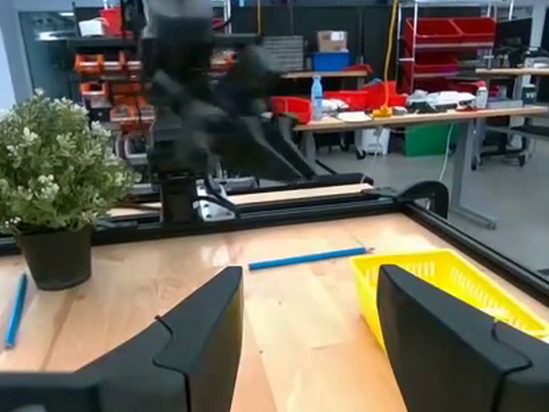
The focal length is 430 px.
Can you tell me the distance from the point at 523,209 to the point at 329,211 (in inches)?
120.55

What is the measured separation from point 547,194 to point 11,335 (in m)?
3.991

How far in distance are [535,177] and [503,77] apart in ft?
3.340

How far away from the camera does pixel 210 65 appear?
0.452 m

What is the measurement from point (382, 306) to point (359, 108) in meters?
2.661

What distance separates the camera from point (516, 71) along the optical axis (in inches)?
136.53

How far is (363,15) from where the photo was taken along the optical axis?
470.4 centimetres

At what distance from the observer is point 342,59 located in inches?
176.98

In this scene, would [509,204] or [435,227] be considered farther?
[509,204]

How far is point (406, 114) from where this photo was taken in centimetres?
253.6

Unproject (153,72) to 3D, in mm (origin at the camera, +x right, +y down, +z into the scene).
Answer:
(-133, -147, 467)

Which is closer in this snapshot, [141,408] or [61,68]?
[141,408]

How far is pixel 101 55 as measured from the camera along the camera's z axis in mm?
2211

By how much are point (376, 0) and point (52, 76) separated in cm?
366.7

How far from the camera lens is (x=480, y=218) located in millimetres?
3010

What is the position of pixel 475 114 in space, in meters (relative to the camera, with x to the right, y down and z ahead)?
(1.213, -0.551, 2.591)

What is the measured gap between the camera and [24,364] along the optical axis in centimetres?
37.9

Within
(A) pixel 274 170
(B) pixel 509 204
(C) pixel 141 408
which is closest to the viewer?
(C) pixel 141 408

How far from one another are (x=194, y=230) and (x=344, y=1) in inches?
183.53

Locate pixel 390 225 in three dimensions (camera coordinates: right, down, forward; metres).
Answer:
(0.181, 0.030, 0.674)

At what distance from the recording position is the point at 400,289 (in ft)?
0.292

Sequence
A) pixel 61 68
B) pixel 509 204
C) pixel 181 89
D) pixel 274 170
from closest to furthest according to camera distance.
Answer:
pixel 274 170 → pixel 181 89 → pixel 509 204 → pixel 61 68

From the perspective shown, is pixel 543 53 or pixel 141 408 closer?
pixel 141 408
